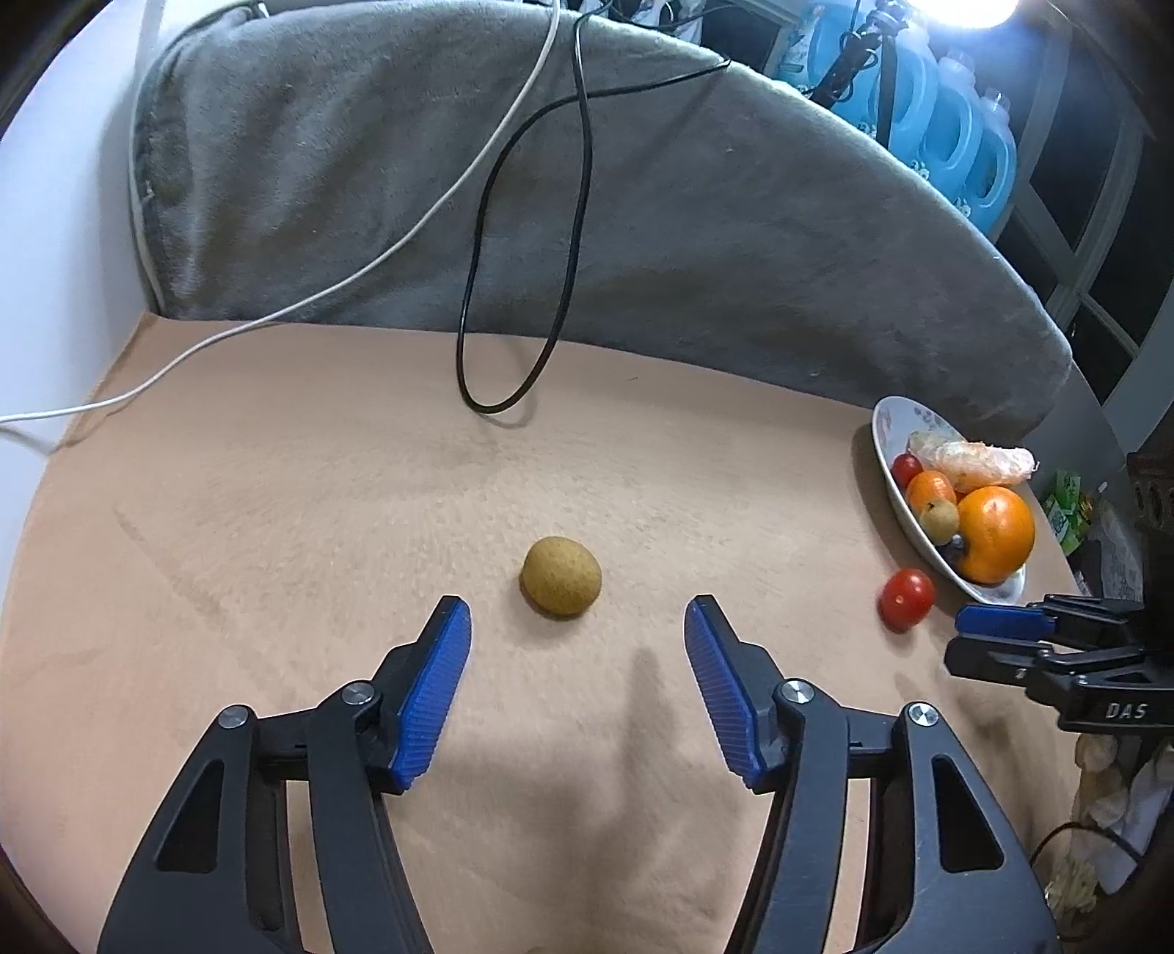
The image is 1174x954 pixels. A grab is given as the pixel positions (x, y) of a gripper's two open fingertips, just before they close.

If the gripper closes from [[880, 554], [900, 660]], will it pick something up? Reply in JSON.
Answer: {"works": true}

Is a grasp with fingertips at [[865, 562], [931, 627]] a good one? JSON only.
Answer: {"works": true}

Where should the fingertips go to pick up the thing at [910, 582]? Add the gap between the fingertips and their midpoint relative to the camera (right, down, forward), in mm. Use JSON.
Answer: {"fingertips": [[872, 549], [925, 663]], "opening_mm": 70, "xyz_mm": [166, 61, 186]}

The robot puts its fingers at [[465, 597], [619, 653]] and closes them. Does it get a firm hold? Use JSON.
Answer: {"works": false, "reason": "slips"}

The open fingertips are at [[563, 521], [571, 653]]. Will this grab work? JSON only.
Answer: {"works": true}

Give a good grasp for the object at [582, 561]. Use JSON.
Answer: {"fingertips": [[553, 641], [563, 531]]}

